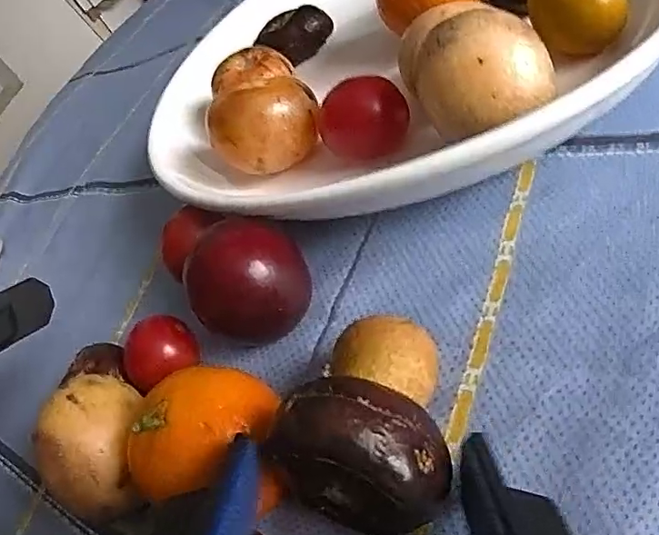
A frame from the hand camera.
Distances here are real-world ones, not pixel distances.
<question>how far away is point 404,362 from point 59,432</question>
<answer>~10.1 centimeters</answer>
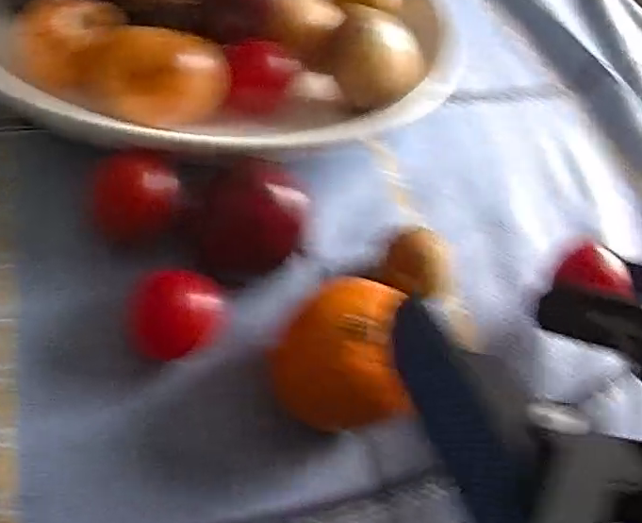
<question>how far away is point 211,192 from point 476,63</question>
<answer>~21.7 centimeters</answer>
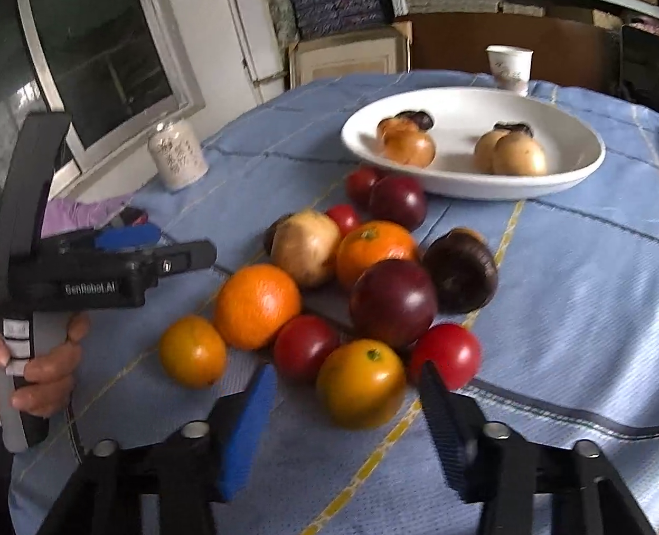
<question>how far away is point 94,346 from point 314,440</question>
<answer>~20.4 centimeters</answer>
